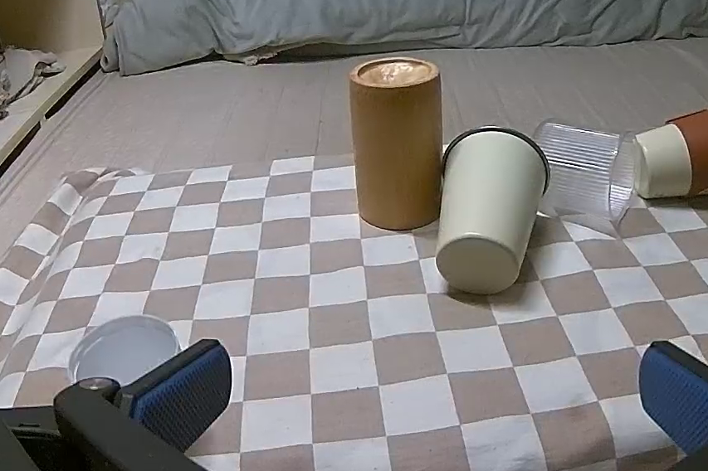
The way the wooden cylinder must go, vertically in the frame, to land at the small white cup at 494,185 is down.
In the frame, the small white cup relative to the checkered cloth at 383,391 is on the right.
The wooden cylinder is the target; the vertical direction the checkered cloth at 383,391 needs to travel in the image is up.
